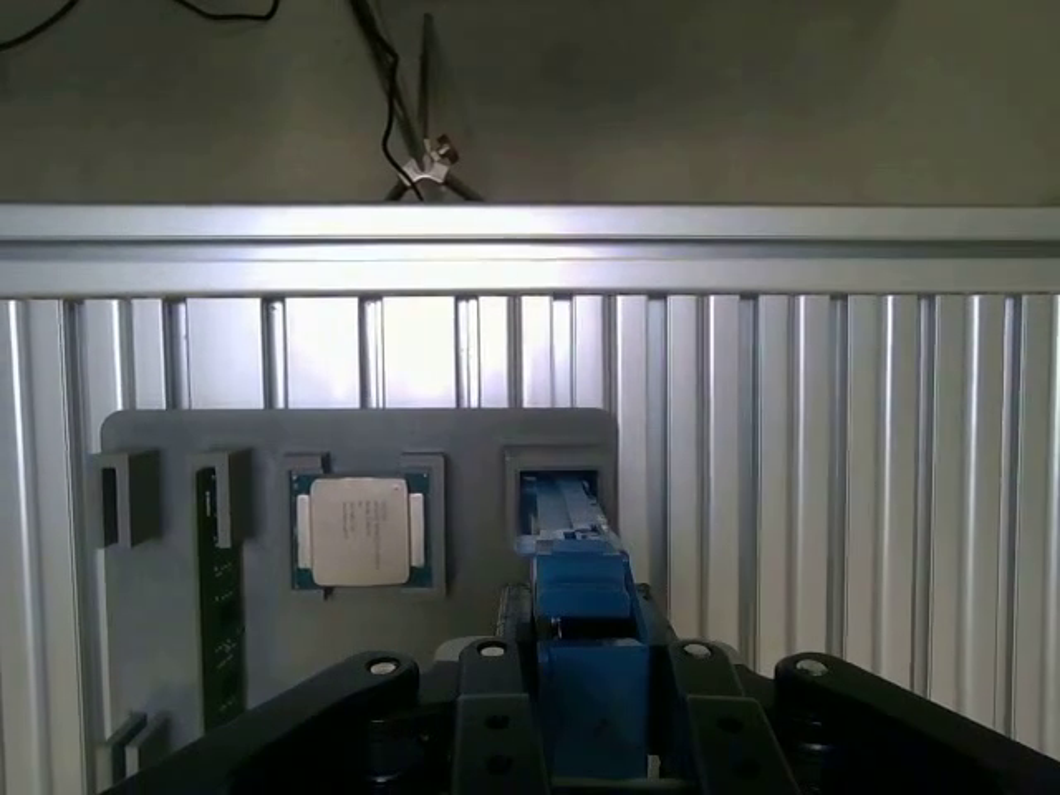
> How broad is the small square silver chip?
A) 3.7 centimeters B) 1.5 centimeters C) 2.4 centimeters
A
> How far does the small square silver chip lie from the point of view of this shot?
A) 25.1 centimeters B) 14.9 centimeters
A
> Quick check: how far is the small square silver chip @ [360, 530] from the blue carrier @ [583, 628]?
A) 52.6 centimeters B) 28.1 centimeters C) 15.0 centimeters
C
